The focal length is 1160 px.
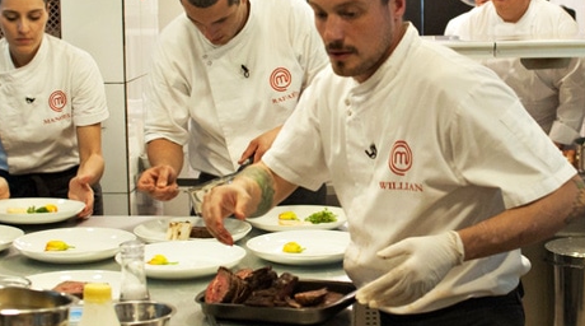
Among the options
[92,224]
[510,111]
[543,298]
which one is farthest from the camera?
[543,298]

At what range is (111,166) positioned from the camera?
5.17 m

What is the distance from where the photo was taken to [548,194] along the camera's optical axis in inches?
84.4

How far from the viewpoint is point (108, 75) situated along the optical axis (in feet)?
16.7

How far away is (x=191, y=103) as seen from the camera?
146 inches

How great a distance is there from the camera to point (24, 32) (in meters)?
3.93

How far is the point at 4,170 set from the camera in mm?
4146

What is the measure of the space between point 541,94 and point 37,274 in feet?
9.56

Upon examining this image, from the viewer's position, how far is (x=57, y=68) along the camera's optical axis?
13.4 feet

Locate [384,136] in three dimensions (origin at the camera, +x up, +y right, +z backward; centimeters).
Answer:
(5, 18, -228)

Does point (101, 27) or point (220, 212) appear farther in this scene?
point (101, 27)

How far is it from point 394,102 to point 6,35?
2127mm

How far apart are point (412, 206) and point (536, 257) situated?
8.85ft

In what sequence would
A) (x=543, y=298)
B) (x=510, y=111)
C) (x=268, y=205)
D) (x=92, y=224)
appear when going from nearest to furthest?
1. (x=510, y=111)
2. (x=268, y=205)
3. (x=92, y=224)
4. (x=543, y=298)

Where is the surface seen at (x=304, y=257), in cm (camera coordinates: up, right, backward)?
(-24, 3, -290)

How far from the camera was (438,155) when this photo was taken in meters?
2.21

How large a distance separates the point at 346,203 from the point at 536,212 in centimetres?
45

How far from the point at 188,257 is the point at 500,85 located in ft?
3.65

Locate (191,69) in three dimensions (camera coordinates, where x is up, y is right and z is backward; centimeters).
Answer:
(30, -32, -369)

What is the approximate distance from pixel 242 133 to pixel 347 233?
605 millimetres

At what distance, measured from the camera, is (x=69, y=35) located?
5062mm

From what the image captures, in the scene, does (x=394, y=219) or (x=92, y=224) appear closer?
(x=394, y=219)

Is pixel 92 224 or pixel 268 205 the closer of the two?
pixel 268 205
